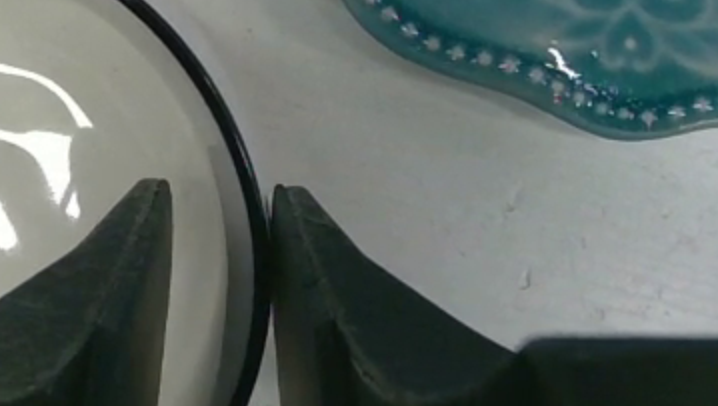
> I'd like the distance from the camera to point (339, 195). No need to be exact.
about 18 centimetres
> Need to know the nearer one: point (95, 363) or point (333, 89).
point (95, 363)
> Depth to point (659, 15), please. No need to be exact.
about 16 centimetres
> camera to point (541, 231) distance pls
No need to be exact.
about 19 centimetres
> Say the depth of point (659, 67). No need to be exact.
about 16 centimetres
